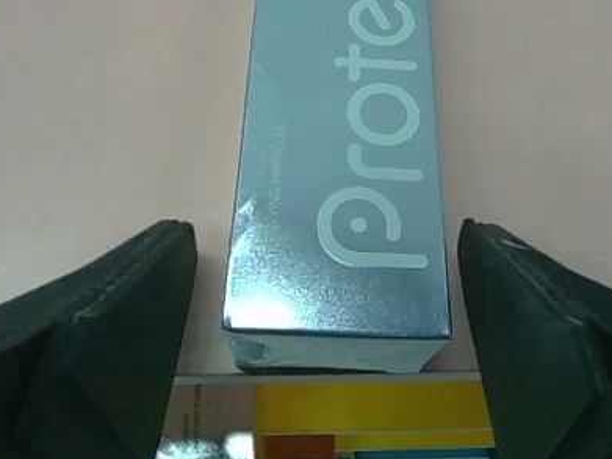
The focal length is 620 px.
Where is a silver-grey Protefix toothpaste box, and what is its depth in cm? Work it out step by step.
Location: (346, 88)
Edges: (246, 82), (434, 86)
Span in the image = √((434 - 246)² + (86 - 82)²) = 188 px
Actual span ≈ 4.1 cm
Distance from the camera = focal length · actual span / span in the image = 620 · 4.1 / 188 = 13.5 cm
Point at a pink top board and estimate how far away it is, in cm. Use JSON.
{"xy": [36, 57], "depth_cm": 18.7}
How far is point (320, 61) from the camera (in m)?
0.14
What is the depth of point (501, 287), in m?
0.12
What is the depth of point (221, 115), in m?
0.18
